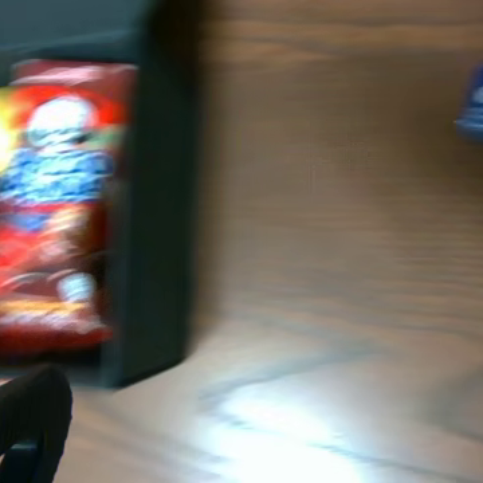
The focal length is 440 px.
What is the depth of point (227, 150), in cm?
28.9
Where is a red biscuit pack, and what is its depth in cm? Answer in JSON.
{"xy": [40, 282], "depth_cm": 20.9}
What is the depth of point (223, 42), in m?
0.30
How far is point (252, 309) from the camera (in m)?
0.28
